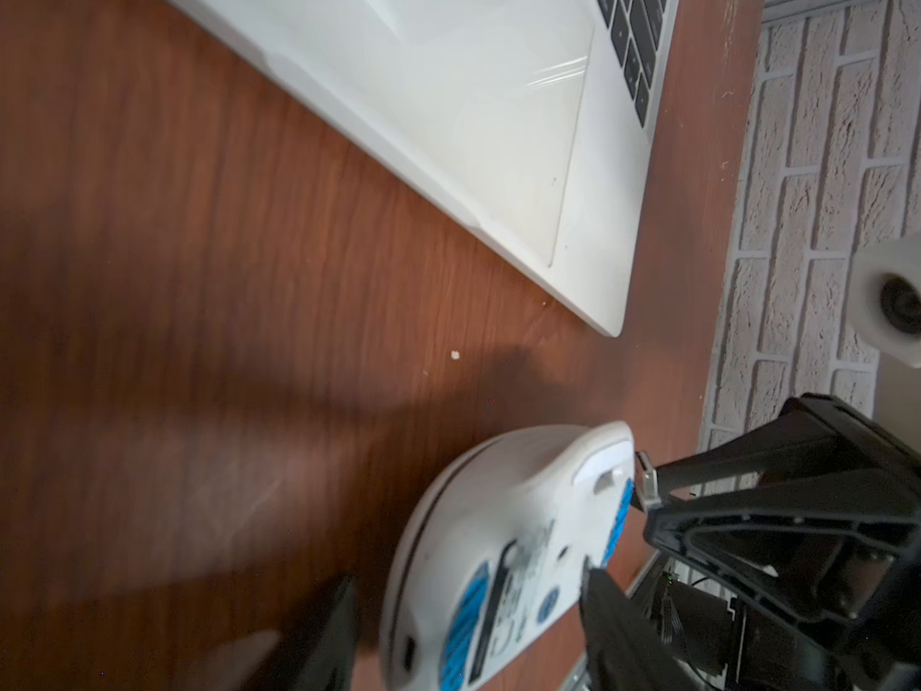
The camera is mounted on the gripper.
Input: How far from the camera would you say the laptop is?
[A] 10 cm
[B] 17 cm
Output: [A] 10 cm
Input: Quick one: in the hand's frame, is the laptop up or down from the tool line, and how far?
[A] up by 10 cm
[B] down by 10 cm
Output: [A] up by 10 cm
